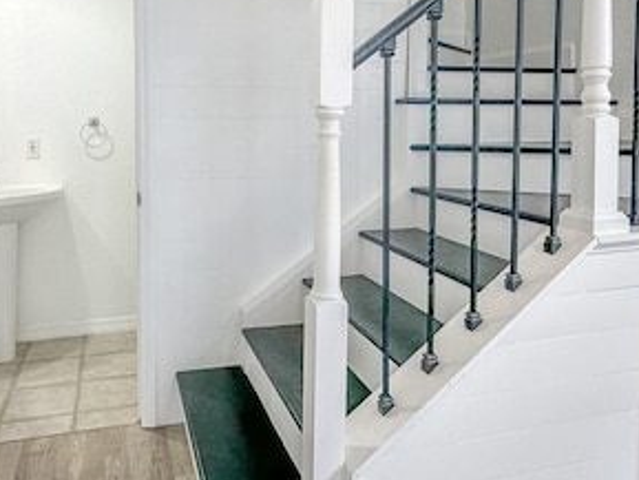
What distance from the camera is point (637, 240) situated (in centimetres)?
165

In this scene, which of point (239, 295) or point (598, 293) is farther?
point (239, 295)

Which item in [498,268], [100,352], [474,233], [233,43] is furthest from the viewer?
[100,352]

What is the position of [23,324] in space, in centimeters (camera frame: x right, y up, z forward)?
(-165, -45, 334)

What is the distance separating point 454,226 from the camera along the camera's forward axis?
2250 mm

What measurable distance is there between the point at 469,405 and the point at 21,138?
8.92 feet

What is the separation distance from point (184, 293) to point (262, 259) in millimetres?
340

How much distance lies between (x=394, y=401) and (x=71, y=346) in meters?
2.34

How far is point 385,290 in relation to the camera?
1.48 meters

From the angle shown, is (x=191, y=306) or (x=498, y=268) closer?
(x=498, y=268)

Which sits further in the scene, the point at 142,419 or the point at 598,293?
the point at 142,419

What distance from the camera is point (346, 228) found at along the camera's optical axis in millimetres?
2626

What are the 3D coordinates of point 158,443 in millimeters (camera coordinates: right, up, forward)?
(-628, -750, 2419)

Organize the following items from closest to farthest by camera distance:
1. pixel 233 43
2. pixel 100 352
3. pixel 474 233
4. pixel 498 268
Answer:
pixel 474 233
pixel 498 268
pixel 233 43
pixel 100 352

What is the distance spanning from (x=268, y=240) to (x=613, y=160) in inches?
53.8

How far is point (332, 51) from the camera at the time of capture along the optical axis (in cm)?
130

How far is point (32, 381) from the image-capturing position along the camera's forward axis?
289 cm

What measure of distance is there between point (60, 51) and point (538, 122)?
97.1 inches

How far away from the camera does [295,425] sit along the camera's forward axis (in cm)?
183

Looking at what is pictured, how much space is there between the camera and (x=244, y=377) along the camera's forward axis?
2.47 m

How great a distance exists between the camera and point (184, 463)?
90.5 inches

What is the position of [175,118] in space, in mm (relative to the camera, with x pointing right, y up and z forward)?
(-568, 483, 2290)

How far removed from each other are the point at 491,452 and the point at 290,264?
3.85ft
